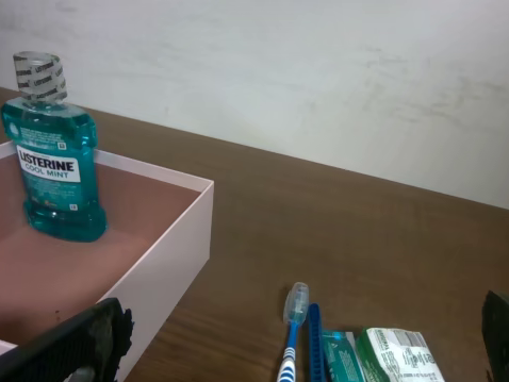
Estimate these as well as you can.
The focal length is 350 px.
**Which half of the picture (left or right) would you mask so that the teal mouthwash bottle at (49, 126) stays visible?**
right

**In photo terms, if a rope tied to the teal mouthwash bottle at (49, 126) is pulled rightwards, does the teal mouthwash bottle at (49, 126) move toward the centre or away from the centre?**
toward the centre

